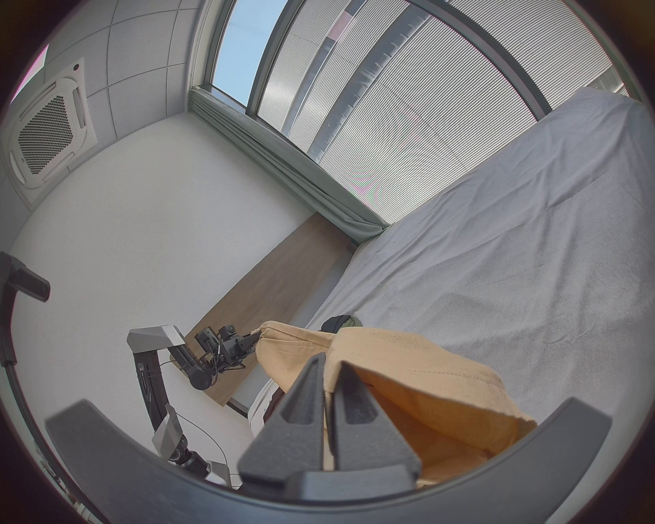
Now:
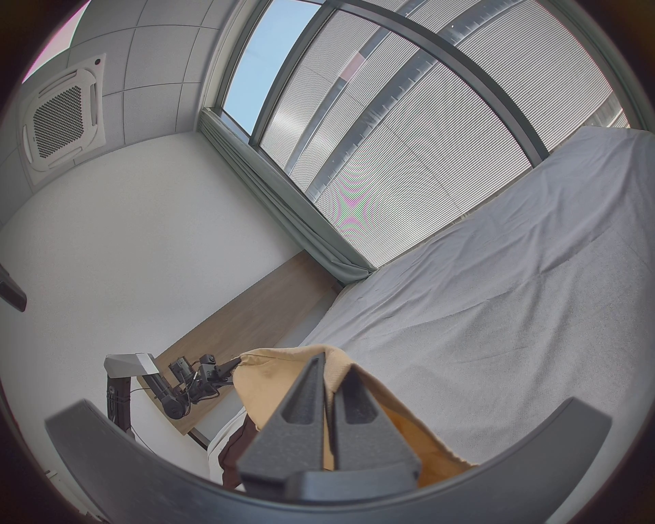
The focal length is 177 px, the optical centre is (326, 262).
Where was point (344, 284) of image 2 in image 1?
[358, 242]
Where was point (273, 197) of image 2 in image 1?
[279, 163]
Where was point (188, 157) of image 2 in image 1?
[184, 138]
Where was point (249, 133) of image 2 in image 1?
[244, 104]
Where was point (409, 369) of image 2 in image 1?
[441, 298]
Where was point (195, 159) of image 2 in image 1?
[192, 138]
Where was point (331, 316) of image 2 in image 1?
[351, 272]
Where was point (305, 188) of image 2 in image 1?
[310, 151]
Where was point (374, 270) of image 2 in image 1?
[387, 226]
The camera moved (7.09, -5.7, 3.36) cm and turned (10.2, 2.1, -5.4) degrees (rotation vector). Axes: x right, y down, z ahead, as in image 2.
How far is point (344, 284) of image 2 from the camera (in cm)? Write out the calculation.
In image 1: (358, 242)
Lens distortion: small
Corrected for the turn = (358, 242) rotated by (-10.2, -2.1, 5.4) degrees = (351, 276)
Disparity in y = 276 - 284 = -8 px, too small to triangulate
Depth: about 148.2 cm
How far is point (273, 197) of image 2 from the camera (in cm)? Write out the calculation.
In image 1: (279, 163)
Lens distortion: too large to triangulate
Depth: about 137.5 cm
